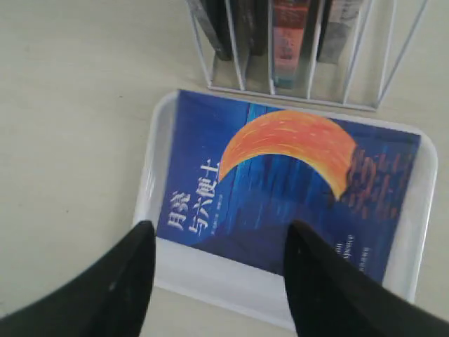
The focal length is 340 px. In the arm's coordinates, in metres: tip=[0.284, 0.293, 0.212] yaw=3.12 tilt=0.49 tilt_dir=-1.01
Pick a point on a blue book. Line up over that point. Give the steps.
Blue book: pixel (280, 182)
Going straight down, the gripper lands at: (280, 198)
Offset right in the image ≈ 0.000 m
Offset up in the image ≈ 0.014 m
Image right, in the arm's axes = (cos(yaw), sin(yaw)) = (cos(3.12), sin(3.12)) = (-1.000, 0.022)
Image up, in the arm's axes = (-sin(yaw), cos(yaw)) = (-0.022, -1.000)
Move = offset right · image right + offset up · image up = 0.000 · (-1.000, 0.022) + 0.014 · (-0.022, -1.000) = (0.000, -0.014) m
Target = tip + move = (0.284, 0.293) + (0.000, -0.014) = (0.284, 0.279) m
Length of the move = √(0.000² + (-0.014)²) = 0.014 m
Lined up before moving (within 0.02 m)? 0.014 < 0.02, so yes
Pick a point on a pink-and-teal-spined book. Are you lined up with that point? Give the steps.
Pink-and-teal-spined book: pixel (289, 36)
Going straight down, the gripper lands at: (280, 198)
Offset right in the image ≈ 0.015 m
Offset up in the image ≈ 0.104 m
Image right, in the arm's axes = (cos(yaw), sin(yaw)) = (cos(3.12), sin(3.12)) = (-1.000, 0.022)
Image up, in the arm's axes = (-sin(yaw), cos(yaw)) = (-0.022, -1.000)
Move = offset right · image right + offset up · image up = 0.015 · (-1.000, 0.022) + 0.104 · (-0.022, -1.000) = (-0.017, -0.104) m
Target = tip + move = (0.284, 0.293) + (-0.017, -0.104) = (0.267, 0.189) m
Length of the move = √((-0.017)² + (-0.104)²) = 0.105 m
Lined up (within 0.02 m)? 0.105 ≥ 0.02, so no
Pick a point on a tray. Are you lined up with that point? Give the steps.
Tray: pixel (204, 277)
Going straight down, the gripper lands at: (280, 198)
Offset right in the image ≈ -0.072 m
Offset up in the image ≈ -0.080 m
Image right, in the arm's axes = (cos(yaw), sin(yaw)) = (cos(3.12), sin(3.12)) = (-1.000, 0.022)
Image up, in the arm's axes = (-sin(yaw), cos(yaw)) = (-0.022, -1.000)
Move = offset right · image right + offset up · image up = -0.072 · (-1.000, 0.022) + (-0.080) · (-0.022, -1.000) = (0.074, 0.078) m
Target = tip + move = (0.284, 0.293) + (0.074, 0.078) = (0.358, 0.371) m
Length of the move = √(0.074² + 0.078²) = 0.108 m
Lined up (within 0.02 m)? 0.108 ≥ 0.02, so no
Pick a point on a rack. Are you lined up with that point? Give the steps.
Rack: pixel (295, 98)
Going straight down, the gripper lands at: (280, 198)
Offset right in the image ≈ 0.011 m
Offset up in the image ≈ 0.094 m
Image right, in the arm's axes = (cos(yaw), sin(yaw)) = (cos(3.12), sin(3.12)) = (-1.000, 0.022)
Image up, in the arm's axes = (-sin(yaw), cos(yaw)) = (-0.022, -1.000)
Move = offset right · image right + offset up · image up = 0.011 · (-1.000, 0.022) + 0.094 · (-0.022, -1.000) = (-0.013, -0.094) m
Target = tip + move = (0.284, 0.293) + (-0.013, -0.094) = (0.271, 0.199) m
Length of the move = √((-0.013)² + (-0.094)²) = 0.095 m
Lined up (within 0.02 m)? 0.095 ≥ 0.02, so no
